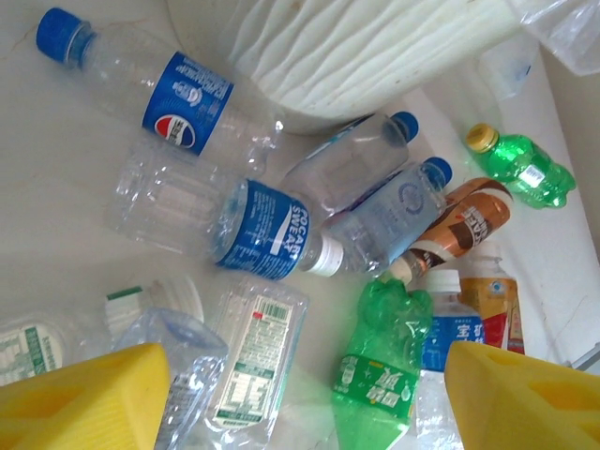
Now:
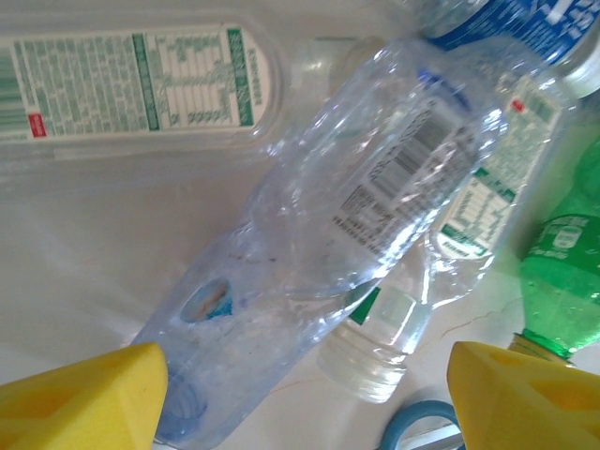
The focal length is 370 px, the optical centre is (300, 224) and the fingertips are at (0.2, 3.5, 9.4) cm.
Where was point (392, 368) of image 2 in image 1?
out of view
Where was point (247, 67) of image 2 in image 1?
[43, 350]
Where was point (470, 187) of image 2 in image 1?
[233, 379]
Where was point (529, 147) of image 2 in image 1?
[274, 338]
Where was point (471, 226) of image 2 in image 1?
[241, 405]
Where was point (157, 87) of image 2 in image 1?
out of view
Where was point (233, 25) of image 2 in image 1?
[30, 326]
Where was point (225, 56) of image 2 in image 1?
[24, 349]
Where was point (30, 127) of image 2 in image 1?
out of view
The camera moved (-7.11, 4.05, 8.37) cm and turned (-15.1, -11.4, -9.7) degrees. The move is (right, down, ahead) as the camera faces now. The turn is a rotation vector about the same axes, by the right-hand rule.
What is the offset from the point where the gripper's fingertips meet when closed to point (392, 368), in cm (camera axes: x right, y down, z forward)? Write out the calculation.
Match in image 1: out of view, so can't triangulate
Depth ≈ 16.7 cm
Right of the camera = (x − centre x) × depth ÷ focal length = (392 − 300) × 16.7 ÷ 370 = 4.2 cm
Down from the camera = (y − centre y) × depth ÷ focal length = (368 − 224) × 16.7 ÷ 370 = 6.5 cm
Offset = (right, down, depth) − fingertips = (4.2, 6.5, 16.7) − (0.2, 3.5, 9.4) = (4.0, 3.0, 7.3) cm
Between the fingers? no
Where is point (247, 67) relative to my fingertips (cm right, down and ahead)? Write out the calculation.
Match in image 1: (43, 350)
Lens distortion: small
Corrected for the turn = (43, 350) rotated by (15.1, 11.4, 9.7) degrees = (140, 208)
Disparity in y = 208 − 67 = 141 px
Pixels from centre = 208 − 224 = -16 px
Depth = (focal length × move down − pixels from centre × move ahead) ÷ disparity = (370 × 4.05 − (-16) × 8.37) ÷ 141 = (1498.5 − (-133.92)) ÷ 141 = 1632.42 ÷ 141 = 11.6 cm
Right of the camera = (x − centre x) × depth ÷ focal length = (247 − 300) × 11.6 ÷ 370 = -1.7 cm
Down from the camera = (y − centre y) × depth ÷ focal length = (67 − 224) × 11.6 ÷ 370 = -4.9 cm
Offset = (right, down, depth) − fingertips = (-1.7, -4.9, 11.6) − (0.2, 3.5, 9.4) = (-1.9, -8.4, 2.2) cm
Between the fingers? no
